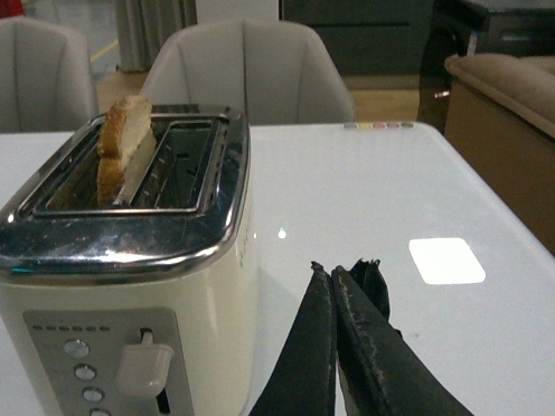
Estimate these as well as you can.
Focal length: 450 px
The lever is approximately 27 mm in width.
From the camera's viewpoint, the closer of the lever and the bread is the lever.
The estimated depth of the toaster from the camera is 227 mm.
